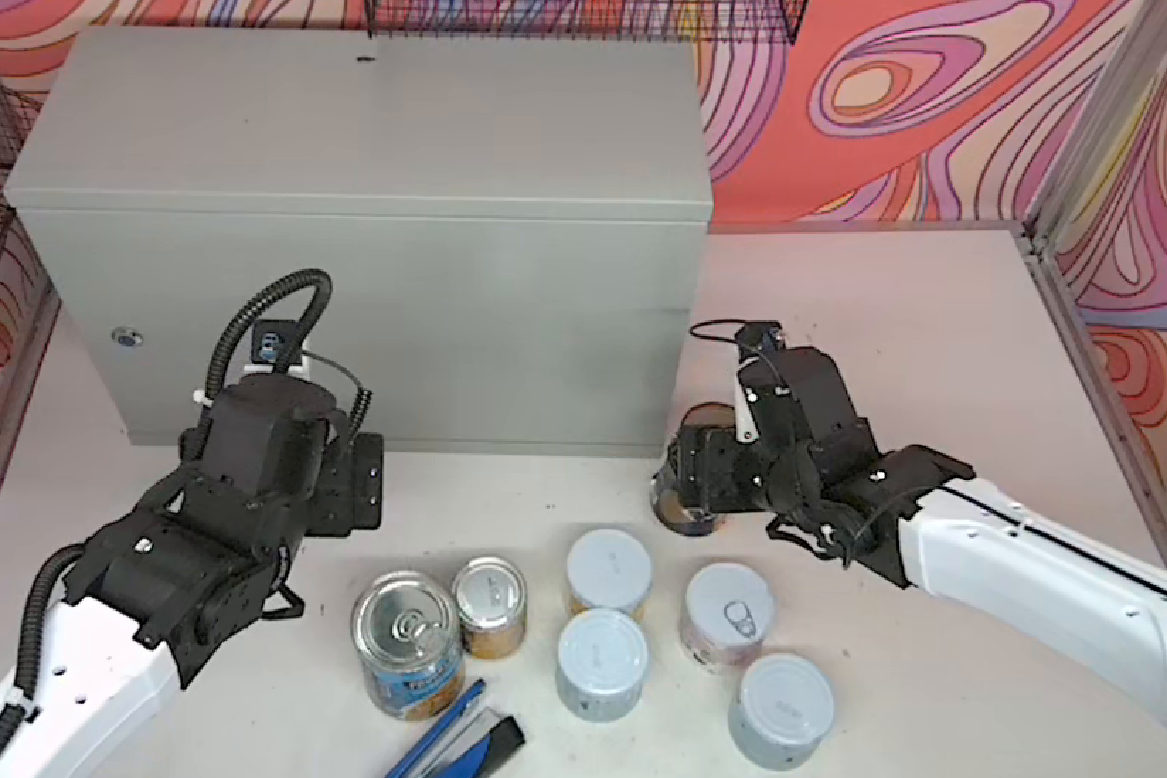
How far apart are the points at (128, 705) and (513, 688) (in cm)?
45.6
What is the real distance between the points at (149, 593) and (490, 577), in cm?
40.3
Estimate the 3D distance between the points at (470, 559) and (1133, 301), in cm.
78.6
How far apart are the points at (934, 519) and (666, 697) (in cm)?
36.9
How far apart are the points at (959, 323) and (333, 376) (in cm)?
79.8
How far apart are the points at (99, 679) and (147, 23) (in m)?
0.78
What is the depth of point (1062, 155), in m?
1.23
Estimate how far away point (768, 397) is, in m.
0.70
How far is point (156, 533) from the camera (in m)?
0.54
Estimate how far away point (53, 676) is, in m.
0.48
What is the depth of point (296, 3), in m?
1.06
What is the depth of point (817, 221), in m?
1.28
